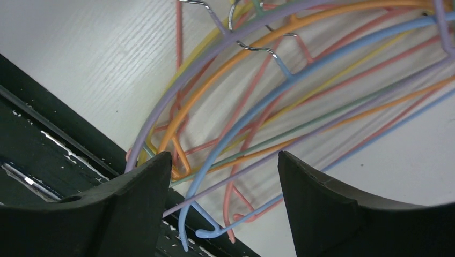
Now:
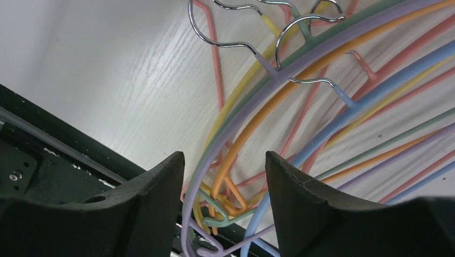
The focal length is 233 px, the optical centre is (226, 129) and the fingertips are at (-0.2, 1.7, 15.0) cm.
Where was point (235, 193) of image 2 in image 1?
[182, 158]
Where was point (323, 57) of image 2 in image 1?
[270, 30]
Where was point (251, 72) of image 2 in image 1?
[208, 37]
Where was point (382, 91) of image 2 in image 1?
[316, 67]
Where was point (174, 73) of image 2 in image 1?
[137, 31]
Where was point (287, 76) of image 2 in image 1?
[235, 37]
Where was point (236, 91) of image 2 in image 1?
[193, 53]
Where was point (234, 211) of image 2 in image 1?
[178, 175]
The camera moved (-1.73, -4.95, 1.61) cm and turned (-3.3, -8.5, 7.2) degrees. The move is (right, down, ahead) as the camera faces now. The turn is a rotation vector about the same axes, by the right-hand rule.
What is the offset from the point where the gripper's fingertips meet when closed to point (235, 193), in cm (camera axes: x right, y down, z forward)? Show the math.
In image 1: (182, 158)
Lens distortion: small
With the camera's turn undone = (182, 158) rotated by (3.3, 8.5, -7.2) degrees = (220, 147)
Shift in y = 147 − 193 = -46 px
Pixels from centre = 147 − 129 = 18 px
Depth = (focal length × move down − pixels from centre × move ahead) ÷ shift = (233 × (-4.95) − 18 × 1.61) ÷ (-46) = (-1153.35 − 28.98) ÷ (-46) = -1182.33 ÷ (-46) = 25.7 cm
Right of the camera = (x − centre x) × depth ÷ focal length = (235 − 226) × 25.7 ÷ 233 = 1.0 cm
Down from the camera = (y − centre y) × depth ÷ focal length = (193 − 129) × 25.7 ÷ 233 = 7.1 cm
Offset = (right, down, depth) − fingertips = (1.0, 7.1, 25.7) − (-0.2, 1.7, 15.0) = (1.2, 5.4, 10.7) cm
Between the fingers? no
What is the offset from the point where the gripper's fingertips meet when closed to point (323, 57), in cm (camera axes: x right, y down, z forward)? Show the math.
In image 1: (270, 30)
Lens distortion: small
With the camera's turn undone = (270, 30) rotated by (3.3, 8.5, -7.2) degrees = (294, 2)
Shift in y = 2 − 57 = -55 px
Pixels from centre = 2 − 129 = -127 px
Depth = (focal length × move down − pixels from centre × move ahead) ÷ shift = (233 × (-4.95) − (-127) × 1.61) ÷ (-55) = (-1153.35 − (-204.47)) ÷ (-55) = -948.88 ÷ (-55) = 17.3 cm
Right of the camera = (x − centre x) × depth ÷ focal length = (323 − 226) × 17.3 ÷ 233 = 7.2 cm
Down from the camera = (y − centre y) × depth ÷ focal length = (57 − 129) × 17.3 ÷ 233 = -5.3 cm
Offset = (right, down, depth) − fingertips = (7.2, -5.3, 17.3) − (-0.2, 1.7, 15.0) = (7.4, -7.0, 2.3) cm
Between the fingers? no
